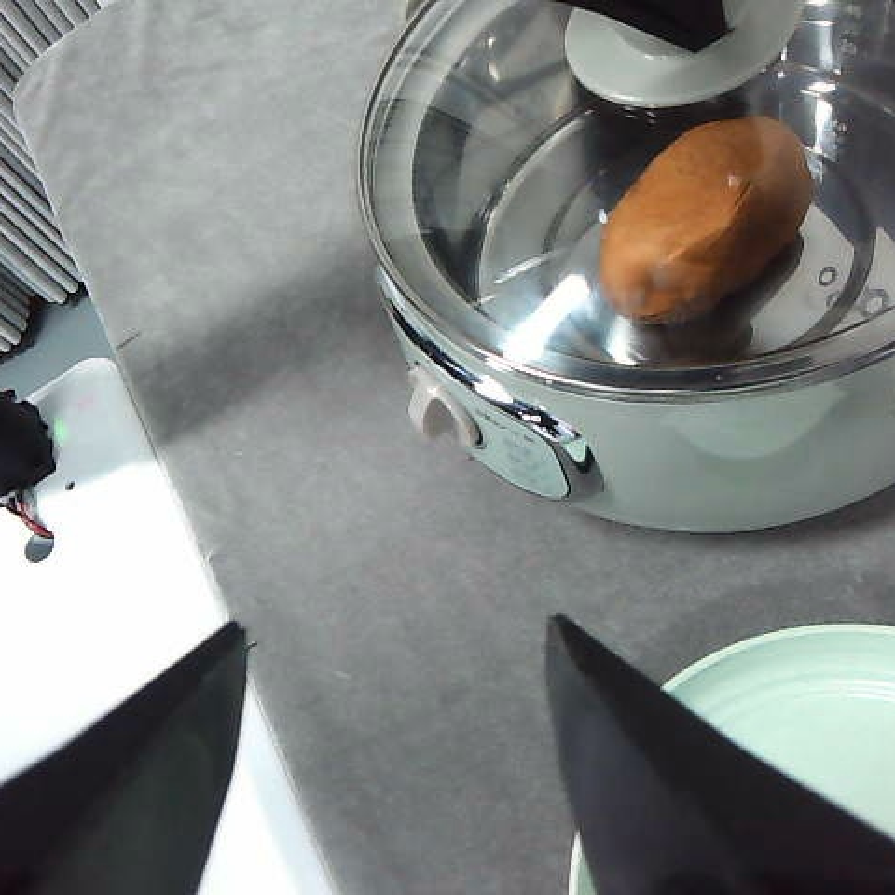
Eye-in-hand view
* **the potato @ (707, 215) to the plate @ (823, 744) dist (centimetres):** 19.7
* **the potato aperture needed (centimetres):** 6.3
* **camera-to-potato distance (centimetres):** 30.5
